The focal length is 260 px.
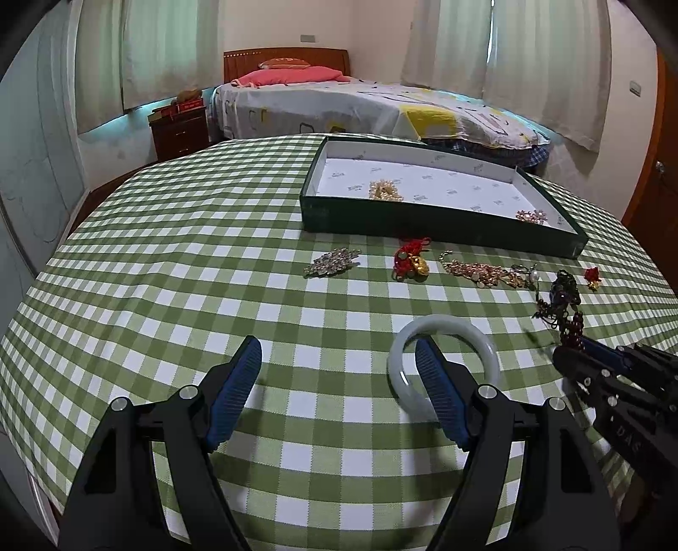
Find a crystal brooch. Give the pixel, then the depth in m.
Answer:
(331,263), 0.196 m

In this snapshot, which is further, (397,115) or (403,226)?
(397,115)

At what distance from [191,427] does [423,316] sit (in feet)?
0.467

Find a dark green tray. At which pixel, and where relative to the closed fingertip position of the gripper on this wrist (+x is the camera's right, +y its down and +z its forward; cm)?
(424, 218), offset (7.2, -8.1, 8.0)

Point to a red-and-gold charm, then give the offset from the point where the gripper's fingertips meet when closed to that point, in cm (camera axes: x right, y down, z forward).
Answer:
(409, 265), offset (5.2, -4.1, 5.9)

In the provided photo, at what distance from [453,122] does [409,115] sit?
0.590 feet

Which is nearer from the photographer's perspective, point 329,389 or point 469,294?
point 329,389

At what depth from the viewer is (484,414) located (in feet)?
0.208

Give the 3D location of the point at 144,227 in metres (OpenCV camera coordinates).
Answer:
(-0.226, -0.053, 0.238)

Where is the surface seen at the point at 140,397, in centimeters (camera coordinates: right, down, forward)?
(-11.8, 7.4, 10.9)

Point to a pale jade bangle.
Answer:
[479, 339]

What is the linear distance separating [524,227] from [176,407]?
0.282m

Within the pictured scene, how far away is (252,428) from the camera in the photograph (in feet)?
0.359

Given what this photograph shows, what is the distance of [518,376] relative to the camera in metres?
0.129

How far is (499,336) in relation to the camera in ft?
0.502

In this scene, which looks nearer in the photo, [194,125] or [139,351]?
[139,351]

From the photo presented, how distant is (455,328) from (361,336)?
0.061 meters

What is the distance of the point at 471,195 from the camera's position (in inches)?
12.18

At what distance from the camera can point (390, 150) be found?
0.361 m

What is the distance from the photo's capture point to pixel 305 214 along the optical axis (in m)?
0.215

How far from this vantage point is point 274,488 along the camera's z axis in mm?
87
